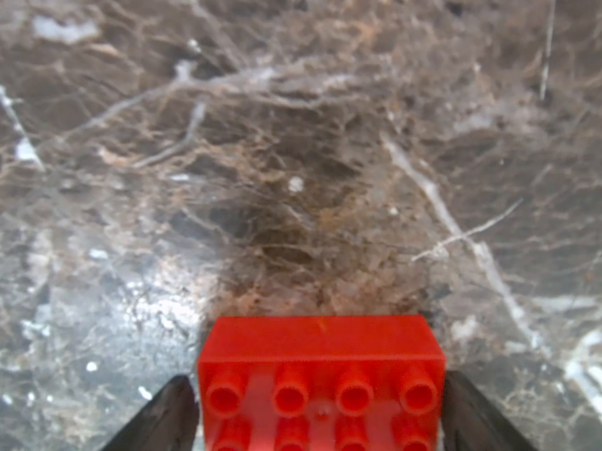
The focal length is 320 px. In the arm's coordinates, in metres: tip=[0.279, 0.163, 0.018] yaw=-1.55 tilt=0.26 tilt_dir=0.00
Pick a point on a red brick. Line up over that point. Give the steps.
Red brick: pixel (320, 395)
Spot straight below the gripper: (319, 391)
Error right in the image: about 0.001 m
Error up in the image: about 0.007 m
Image right, in the arm's axes = (cos(yaw), sin(yaw)) = (cos(-1.55), sin(-1.55)) = (0.021, -1.000)
Image up, in the arm's axes = (-sin(yaw), cos(yaw)) = (1.000, 0.021)
Move = error right * image right + error up * image up = 0.001 * (0.021, -1.000) + 0.007 * (1.000, 0.021) = (0.007, -0.001) m
Goal = tip + move = (0.279, 0.163) + (0.007, -0.001) = (0.286, 0.162) m
Length of the move = sqrt(0.007^2 + (-0.001)^2) = 0.007 m
Lined up before moving (within 0.02 m)? 0.007 < 0.02, so yes
